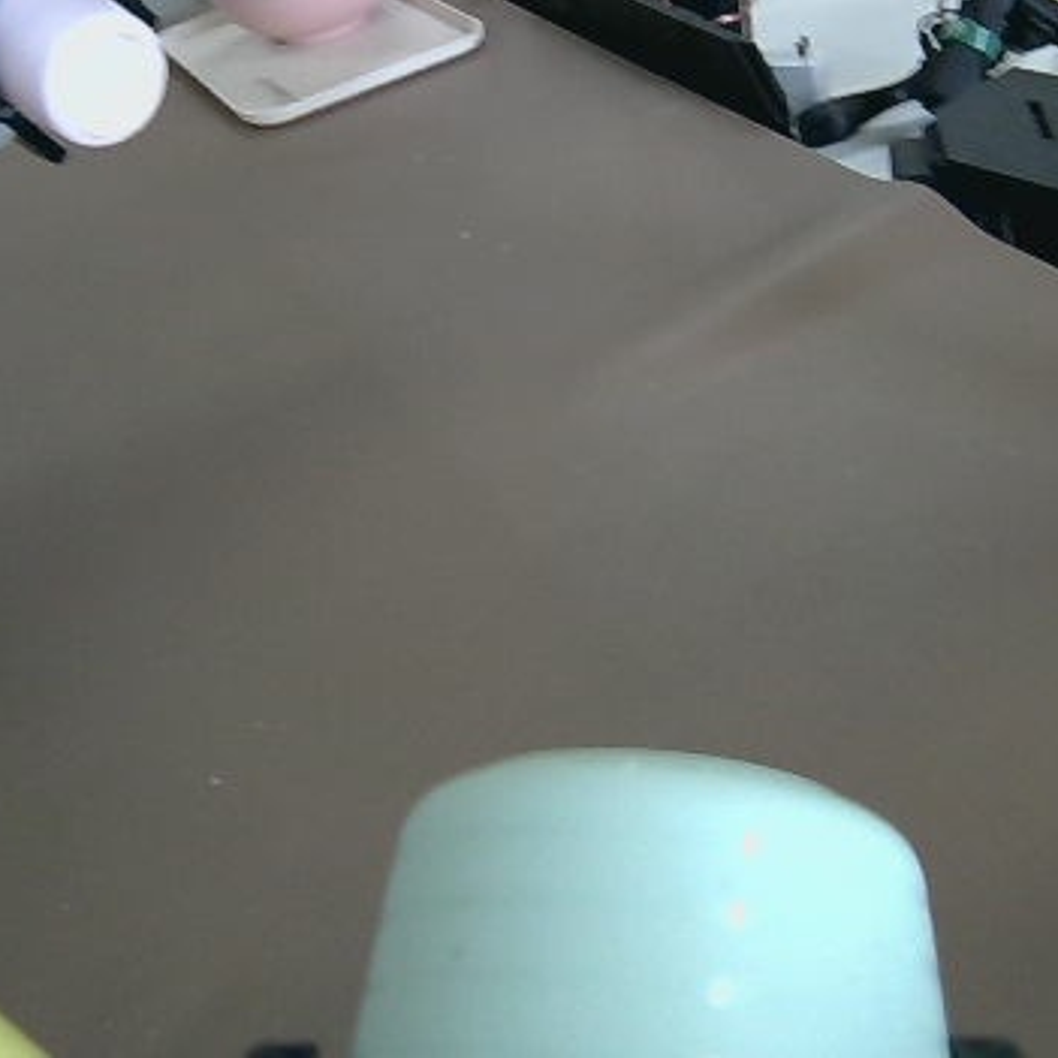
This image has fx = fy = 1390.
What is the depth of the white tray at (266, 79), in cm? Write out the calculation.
Real span ≈ 24.2 cm
Edges: (194, 76), (483, 31)
Span in pixels = sqrt((483 - 194)^2 + (76 - 31)^2) = 292 px
Depth = focal length * real span / span in pixels = 1390 * 24.2 / 292 = 115.2 cm
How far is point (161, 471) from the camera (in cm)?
70.3
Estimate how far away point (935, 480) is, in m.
0.587
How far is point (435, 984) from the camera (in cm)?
12.4
